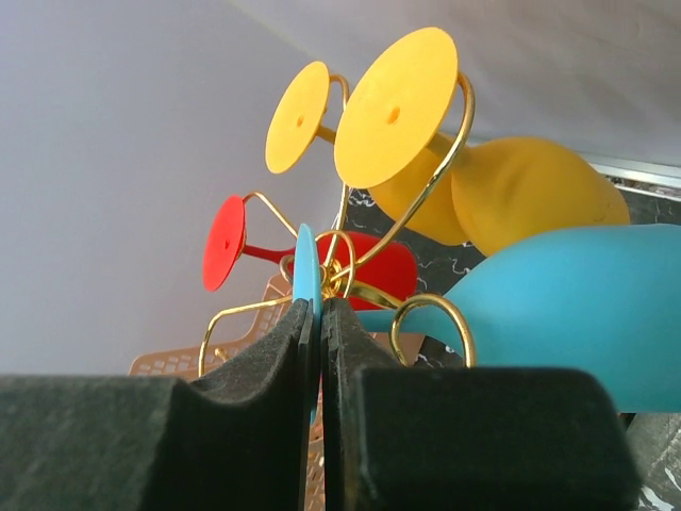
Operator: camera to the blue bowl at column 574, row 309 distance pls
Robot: It's roughly 12.6 centimetres from the lens.
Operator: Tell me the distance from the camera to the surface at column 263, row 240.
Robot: About 79.8 centimetres.
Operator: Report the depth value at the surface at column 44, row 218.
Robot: 62.6 centimetres.
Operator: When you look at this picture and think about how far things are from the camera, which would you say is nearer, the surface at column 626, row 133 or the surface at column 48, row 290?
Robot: The surface at column 626, row 133 is closest.
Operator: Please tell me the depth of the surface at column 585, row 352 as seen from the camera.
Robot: Approximately 12.5 centimetres.
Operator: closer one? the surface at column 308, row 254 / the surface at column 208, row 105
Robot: The surface at column 308, row 254 is closer to the camera.
